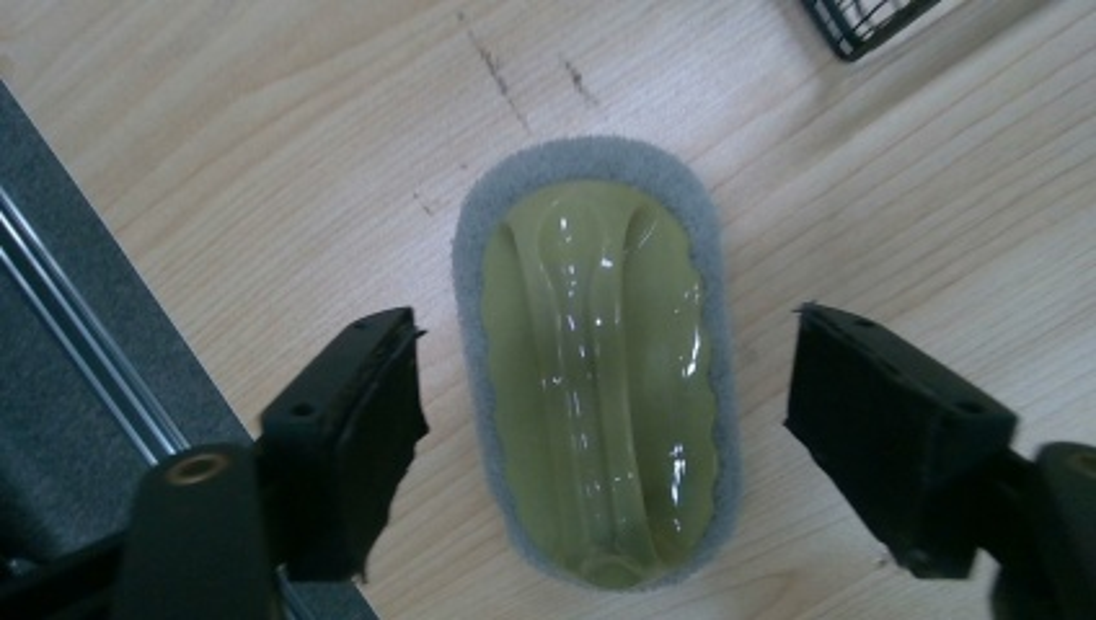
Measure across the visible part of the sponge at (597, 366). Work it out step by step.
Real size ≈ 13.2 cm
Opposite edges: (574, 141), (621, 588)
Apparent size = √((621 − 574)² + (588 − 141)²) = 449 px
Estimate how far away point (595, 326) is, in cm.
14.3
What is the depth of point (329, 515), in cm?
7.1
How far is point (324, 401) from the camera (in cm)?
7.3
